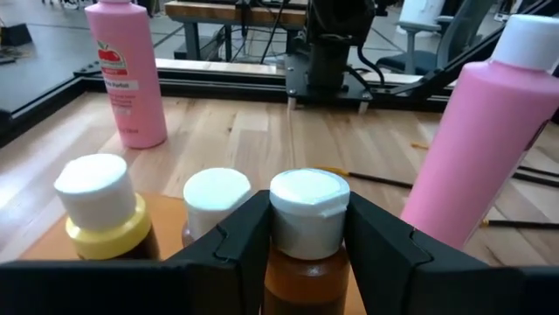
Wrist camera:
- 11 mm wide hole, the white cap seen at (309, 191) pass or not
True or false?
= false
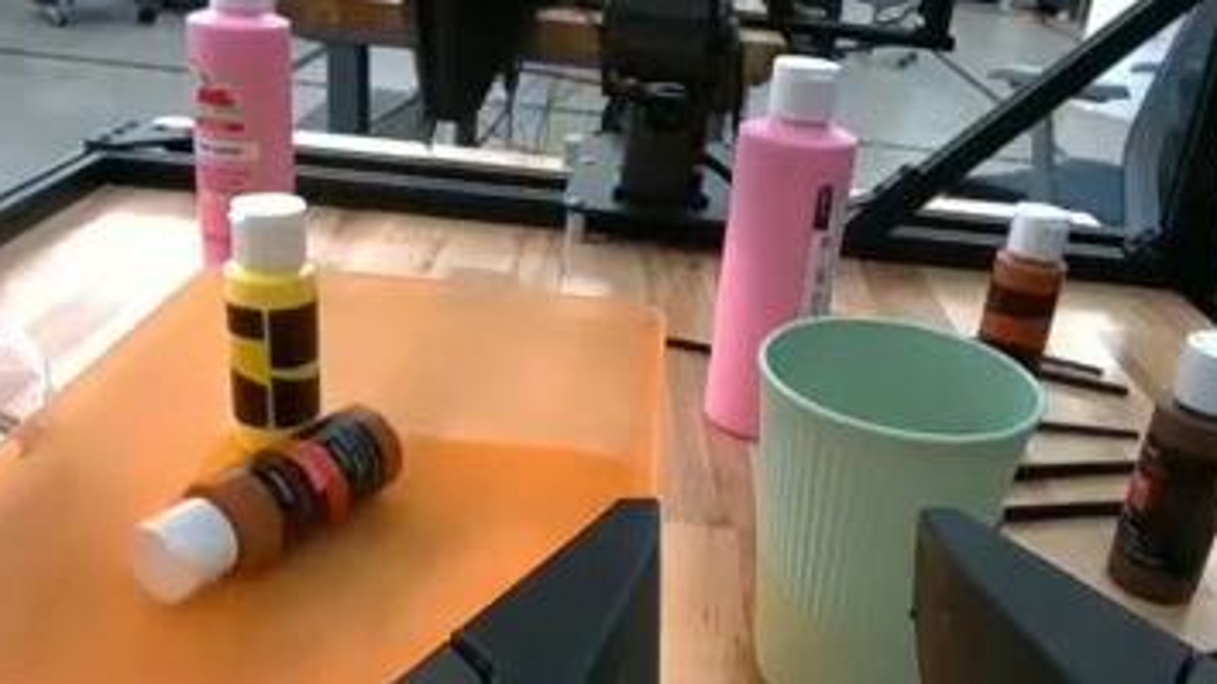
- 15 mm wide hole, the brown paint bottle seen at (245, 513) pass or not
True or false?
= false
